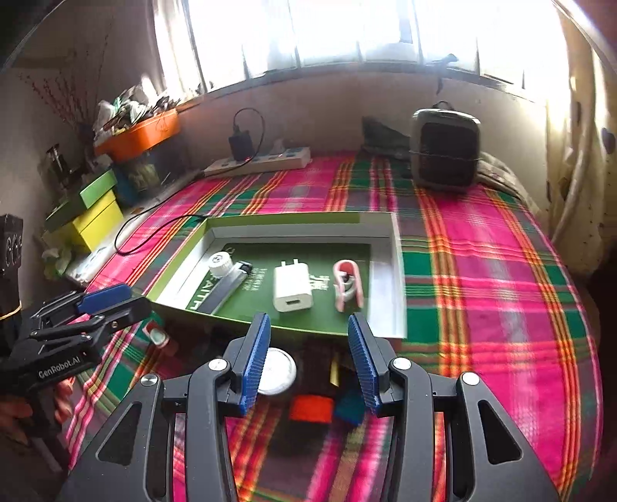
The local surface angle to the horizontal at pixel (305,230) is 80 degrees.
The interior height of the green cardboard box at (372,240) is 3.3 centimeters.
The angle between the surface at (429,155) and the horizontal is 84 degrees.
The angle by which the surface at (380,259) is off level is 4 degrees.
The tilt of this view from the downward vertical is 50 degrees.
